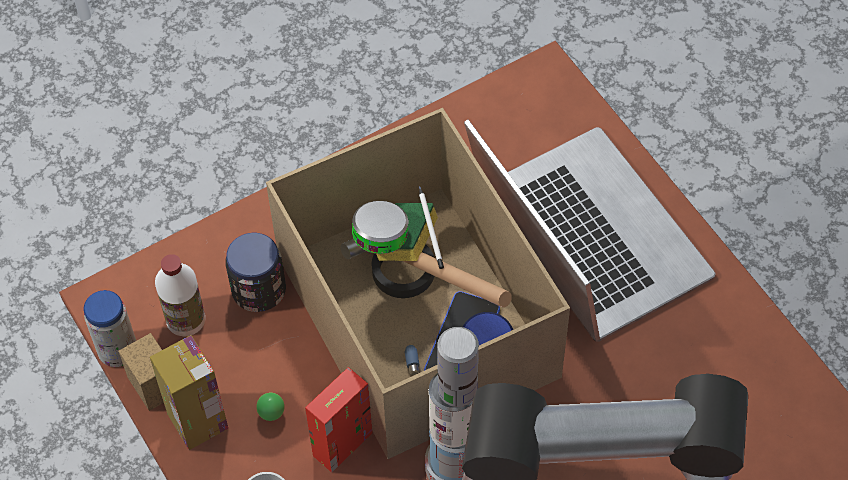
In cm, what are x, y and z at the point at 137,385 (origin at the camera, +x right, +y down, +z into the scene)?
(-43.3, 22.0, 262.6)

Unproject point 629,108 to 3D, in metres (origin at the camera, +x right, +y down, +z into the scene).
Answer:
(0.459, -0.293, 3.875)

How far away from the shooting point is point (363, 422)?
258.0 centimetres

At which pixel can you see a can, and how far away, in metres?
(457,366), 2.222 metres

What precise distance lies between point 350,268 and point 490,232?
24.5cm

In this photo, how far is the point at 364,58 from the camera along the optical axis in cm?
395.8

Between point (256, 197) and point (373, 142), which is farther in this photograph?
point (256, 197)

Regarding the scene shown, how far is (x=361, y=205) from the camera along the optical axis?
279.0 cm

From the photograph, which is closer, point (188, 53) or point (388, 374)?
point (388, 374)

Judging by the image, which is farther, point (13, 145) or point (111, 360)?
point (13, 145)

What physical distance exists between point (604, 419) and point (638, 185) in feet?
3.278

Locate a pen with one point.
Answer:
(431, 230)

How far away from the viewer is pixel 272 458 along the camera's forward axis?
8.596ft

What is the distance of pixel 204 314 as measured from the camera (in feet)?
8.980

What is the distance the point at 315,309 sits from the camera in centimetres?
267.3

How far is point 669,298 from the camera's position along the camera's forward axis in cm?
274.3

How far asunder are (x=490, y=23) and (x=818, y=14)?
2.485 feet

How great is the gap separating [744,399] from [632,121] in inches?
76.79

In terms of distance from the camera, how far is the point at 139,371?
2.599 m
